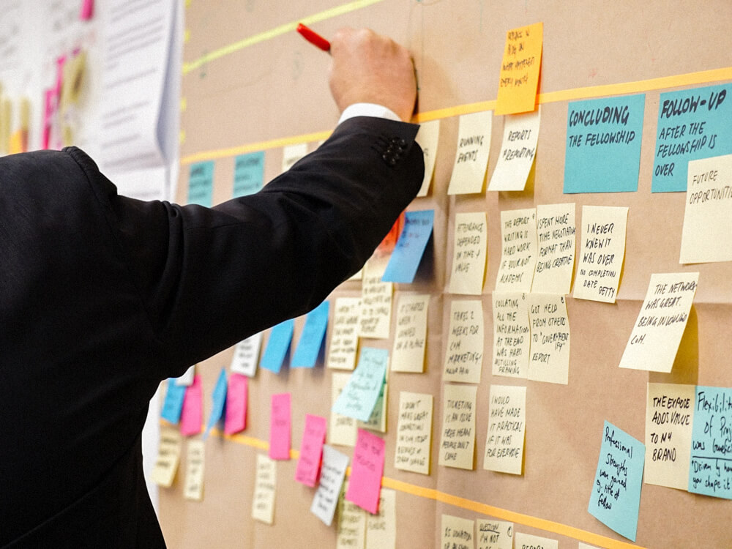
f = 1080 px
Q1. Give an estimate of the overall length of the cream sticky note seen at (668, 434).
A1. The estimated length of the cream sticky note seen at (668, 434) is 0.075 meters.

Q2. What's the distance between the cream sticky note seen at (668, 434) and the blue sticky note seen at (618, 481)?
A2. The blue sticky note seen at (618, 481) lies at a distance from the cream sticky note seen at (668, 434) of about 0.056 meters.

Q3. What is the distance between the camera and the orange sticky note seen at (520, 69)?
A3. Along the camera's viewing axis, the orange sticky note seen at (520, 69) is 0.903 meters out.

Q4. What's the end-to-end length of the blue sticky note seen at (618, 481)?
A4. The real-world length of the blue sticky note seen at (618, 481) comes to approximately 0.078 meters.

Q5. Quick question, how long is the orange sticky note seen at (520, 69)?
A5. The estimated length of the orange sticky note seen at (520, 69) is 0.076 meters.

